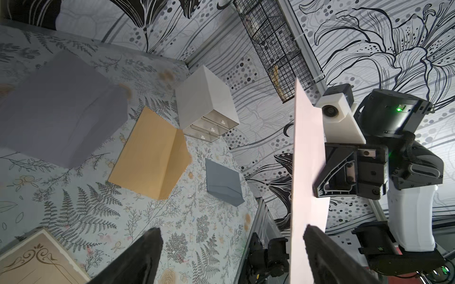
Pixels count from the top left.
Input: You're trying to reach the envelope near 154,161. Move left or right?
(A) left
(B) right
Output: (A)
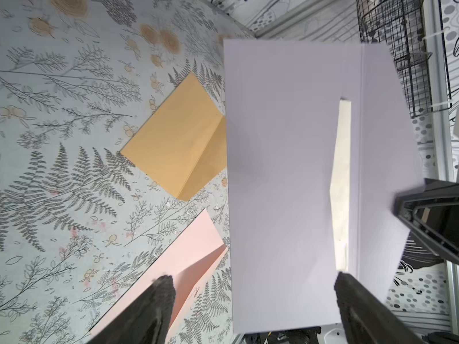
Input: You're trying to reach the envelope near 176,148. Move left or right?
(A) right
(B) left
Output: (B)
